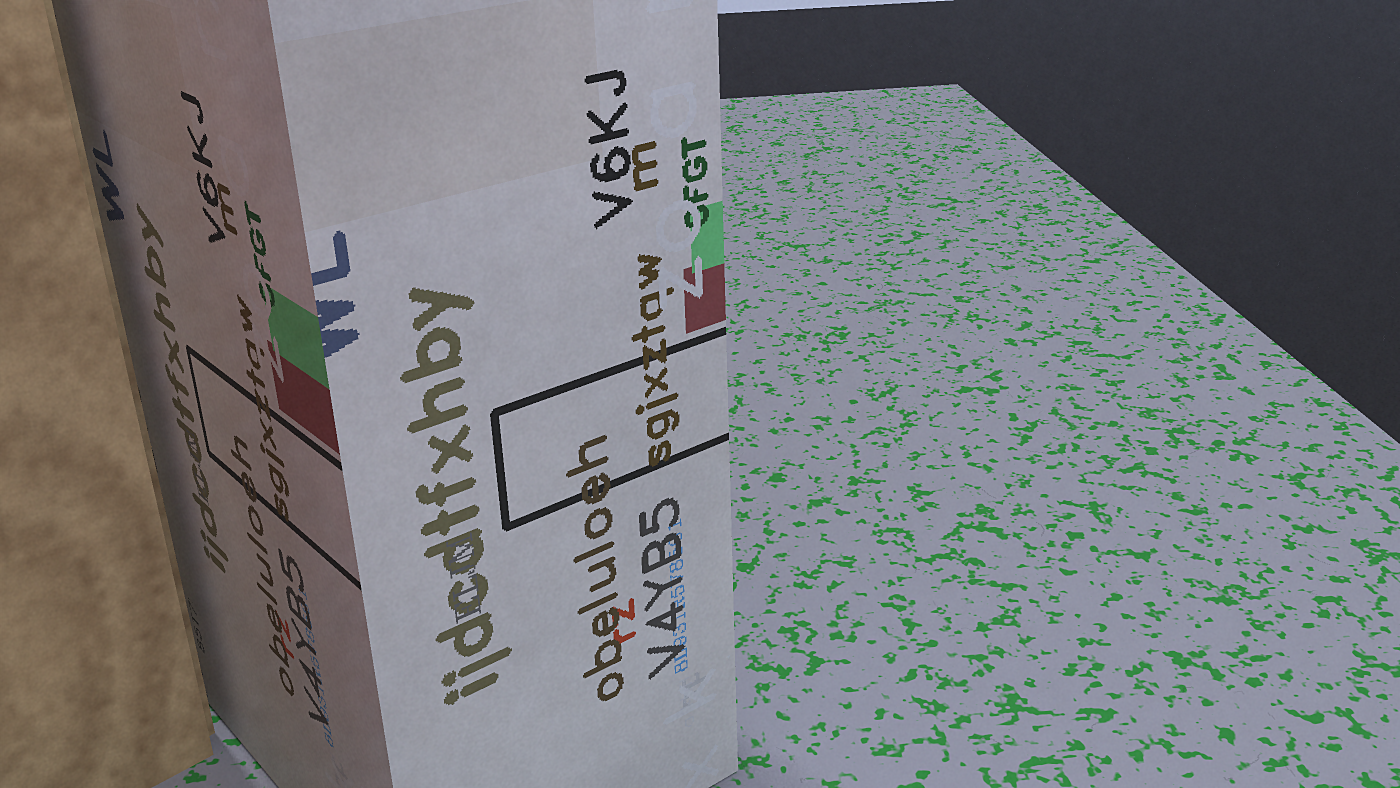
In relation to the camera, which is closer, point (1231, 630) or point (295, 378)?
point (295, 378)

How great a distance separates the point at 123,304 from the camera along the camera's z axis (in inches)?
9.82

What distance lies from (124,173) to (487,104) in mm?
75

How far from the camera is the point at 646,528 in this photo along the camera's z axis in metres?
0.23

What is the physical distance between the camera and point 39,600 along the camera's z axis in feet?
0.79

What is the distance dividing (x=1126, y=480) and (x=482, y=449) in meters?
0.21

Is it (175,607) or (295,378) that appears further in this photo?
(175,607)

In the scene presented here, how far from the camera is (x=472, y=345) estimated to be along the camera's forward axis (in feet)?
0.65

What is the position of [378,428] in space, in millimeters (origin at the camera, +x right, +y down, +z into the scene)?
(-43, 5, 192)

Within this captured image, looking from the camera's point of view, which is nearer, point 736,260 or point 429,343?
point 429,343

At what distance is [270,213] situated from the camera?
0.599 ft

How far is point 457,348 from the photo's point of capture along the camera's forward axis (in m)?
0.20

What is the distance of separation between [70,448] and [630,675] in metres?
0.10

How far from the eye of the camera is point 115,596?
0.25m

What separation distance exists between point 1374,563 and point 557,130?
0.741ft

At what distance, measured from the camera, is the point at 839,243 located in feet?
1.72

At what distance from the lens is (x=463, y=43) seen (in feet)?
0.59

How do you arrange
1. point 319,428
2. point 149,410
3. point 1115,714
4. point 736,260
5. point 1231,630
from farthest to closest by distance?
point 736,260, point 1231,630, point 1115,714, point 149,410, point 319,428

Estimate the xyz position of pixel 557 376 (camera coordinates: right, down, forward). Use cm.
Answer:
(-2.1, -0.3, 20.8)

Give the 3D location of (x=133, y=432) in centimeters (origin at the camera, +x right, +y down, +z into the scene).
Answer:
(-9.7, 0.7, 24.5)

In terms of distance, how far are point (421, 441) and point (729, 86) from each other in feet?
12.18

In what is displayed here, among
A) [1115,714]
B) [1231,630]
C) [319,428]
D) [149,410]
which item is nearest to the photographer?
[319,428]

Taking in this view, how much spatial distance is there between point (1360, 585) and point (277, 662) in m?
0.23
